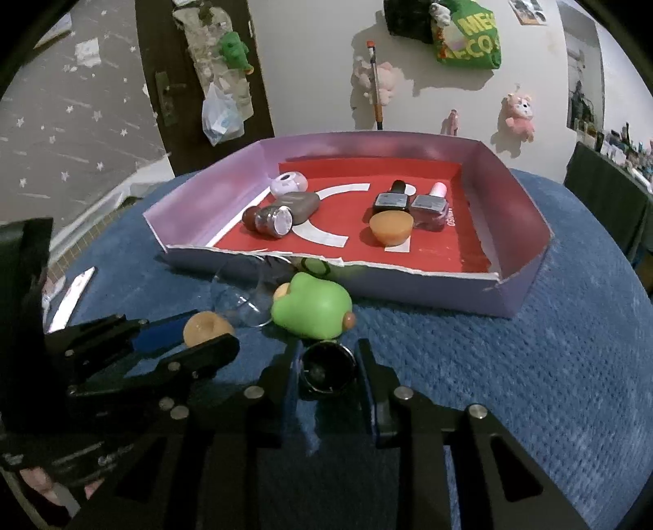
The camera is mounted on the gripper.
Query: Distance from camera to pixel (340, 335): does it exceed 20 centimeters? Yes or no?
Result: No
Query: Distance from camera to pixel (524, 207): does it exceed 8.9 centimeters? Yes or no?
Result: Yes
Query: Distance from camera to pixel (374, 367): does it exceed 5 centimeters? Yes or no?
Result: Yes
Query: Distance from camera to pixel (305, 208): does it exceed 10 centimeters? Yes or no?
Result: Yes
